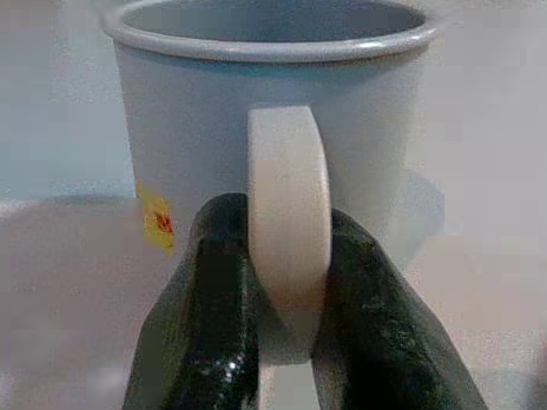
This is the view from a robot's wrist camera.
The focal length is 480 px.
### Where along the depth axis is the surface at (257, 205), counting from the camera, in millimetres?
70

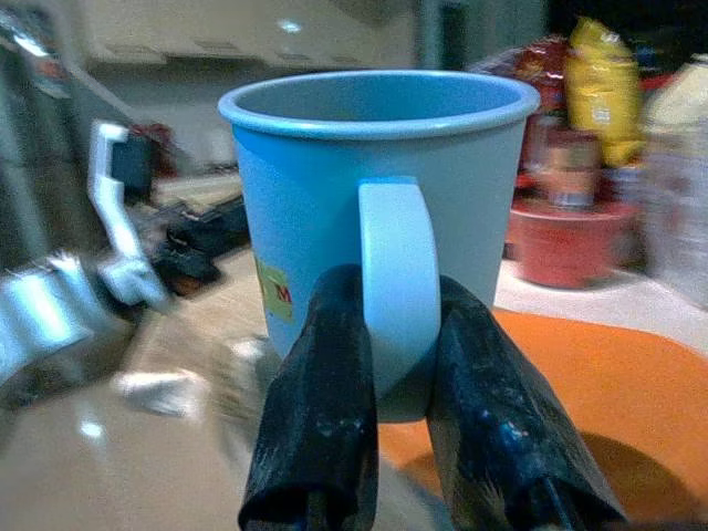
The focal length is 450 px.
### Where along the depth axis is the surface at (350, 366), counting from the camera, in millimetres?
62

